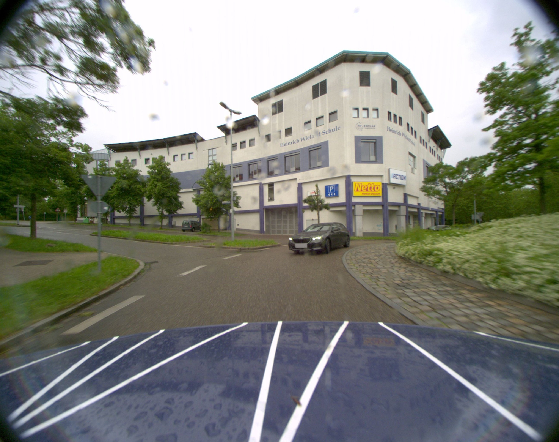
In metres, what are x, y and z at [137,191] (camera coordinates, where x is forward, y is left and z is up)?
(34.90, 25.49, 5.60)

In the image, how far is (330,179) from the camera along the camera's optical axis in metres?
26.5

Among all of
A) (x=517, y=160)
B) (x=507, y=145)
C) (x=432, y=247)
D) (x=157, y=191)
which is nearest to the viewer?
(x=432, y=247)

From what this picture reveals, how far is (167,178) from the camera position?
3349cm

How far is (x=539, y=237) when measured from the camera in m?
4.75

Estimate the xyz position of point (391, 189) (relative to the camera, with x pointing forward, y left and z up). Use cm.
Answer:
(2621, -1484, 451)

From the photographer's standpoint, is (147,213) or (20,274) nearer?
(20,274)

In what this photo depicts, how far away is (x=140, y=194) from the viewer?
35.7 meters

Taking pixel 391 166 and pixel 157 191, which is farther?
pixel 157 191

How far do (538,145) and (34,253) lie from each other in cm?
2467

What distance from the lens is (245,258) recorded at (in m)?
9.56

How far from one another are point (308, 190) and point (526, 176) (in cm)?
2124

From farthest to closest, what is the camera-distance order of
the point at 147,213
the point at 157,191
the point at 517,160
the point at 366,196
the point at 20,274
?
the point at 147,213, the point at 157,191, the point at 366,196, the point at 517,160, the point at 20,274

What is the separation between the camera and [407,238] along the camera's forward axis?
807 cm

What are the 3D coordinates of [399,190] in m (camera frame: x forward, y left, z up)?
(27.11, -16.42, 4.56)

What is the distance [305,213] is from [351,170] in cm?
849

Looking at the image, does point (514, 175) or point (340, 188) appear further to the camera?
point (340, 188)

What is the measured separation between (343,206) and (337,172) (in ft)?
14.4

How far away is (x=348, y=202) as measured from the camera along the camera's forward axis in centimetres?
2482

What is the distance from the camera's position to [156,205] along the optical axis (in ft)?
110

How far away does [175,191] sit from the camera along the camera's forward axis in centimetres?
3417

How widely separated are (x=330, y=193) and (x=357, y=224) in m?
5.24

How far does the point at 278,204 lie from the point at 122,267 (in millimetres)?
24762
